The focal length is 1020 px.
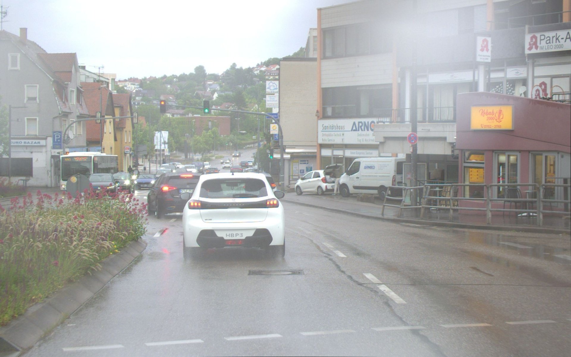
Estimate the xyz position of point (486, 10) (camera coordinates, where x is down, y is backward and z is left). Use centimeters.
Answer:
(-839, -5237, -1046)

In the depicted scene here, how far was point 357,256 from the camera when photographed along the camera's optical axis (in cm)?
1828

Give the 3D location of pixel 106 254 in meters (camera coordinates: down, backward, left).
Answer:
(1.02, -13.19, 2.30)

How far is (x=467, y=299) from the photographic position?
12.1 metres

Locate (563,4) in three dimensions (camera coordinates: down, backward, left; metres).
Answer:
(-8.08, -48.74, -13.37)

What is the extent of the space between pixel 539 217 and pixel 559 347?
65.1 feet

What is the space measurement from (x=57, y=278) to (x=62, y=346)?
2.30 metres

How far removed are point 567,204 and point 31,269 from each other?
19.5 m

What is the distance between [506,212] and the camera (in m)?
25.2

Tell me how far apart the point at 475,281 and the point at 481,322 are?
385cm

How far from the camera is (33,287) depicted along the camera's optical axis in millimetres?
10870

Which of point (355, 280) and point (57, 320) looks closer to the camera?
point (57, 320)

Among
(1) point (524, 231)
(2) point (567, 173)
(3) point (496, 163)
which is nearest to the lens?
(1) point (524, 231)

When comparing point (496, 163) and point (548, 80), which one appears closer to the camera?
point (496, 163)

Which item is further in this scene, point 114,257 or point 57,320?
point 114,257

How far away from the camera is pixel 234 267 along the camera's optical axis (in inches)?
627

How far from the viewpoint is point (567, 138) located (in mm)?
27566

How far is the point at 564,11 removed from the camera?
4859cm

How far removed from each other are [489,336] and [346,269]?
664 centimetres

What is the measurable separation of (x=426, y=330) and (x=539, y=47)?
34.0 meters

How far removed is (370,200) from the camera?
51.4 m

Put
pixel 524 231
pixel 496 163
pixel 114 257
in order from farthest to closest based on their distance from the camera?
pixel 496 163 > pixel 524 231 > pixel 114 257

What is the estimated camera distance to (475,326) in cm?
1009
